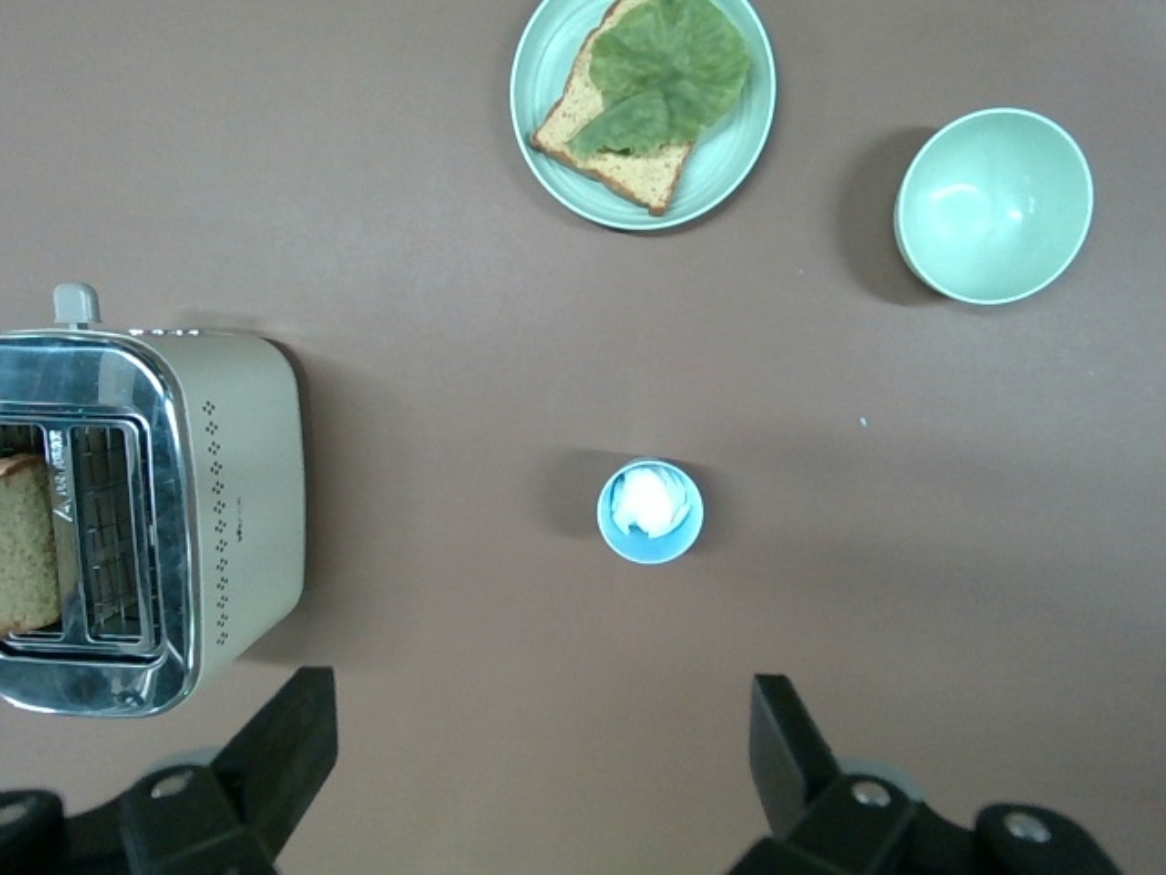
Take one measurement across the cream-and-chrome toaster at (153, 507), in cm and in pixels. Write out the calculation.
Actual size: about 25.5 cm
Edges: (153, 330), (153, 713)
Apparent size = 713 - 330 = 383 px
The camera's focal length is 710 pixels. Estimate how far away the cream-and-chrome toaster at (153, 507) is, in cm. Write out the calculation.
Depth = focal length * actual size / apparent size = 710 * 25.5 / 383 = 47.3 cm
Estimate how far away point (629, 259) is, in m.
0.571
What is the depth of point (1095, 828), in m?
0.620
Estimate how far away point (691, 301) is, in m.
0.574
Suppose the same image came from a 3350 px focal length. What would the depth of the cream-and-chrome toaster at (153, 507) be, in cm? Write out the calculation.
Depth = focal length * actual size / apparent size = 3350 * 25.5 / 383 = 223.0 cm
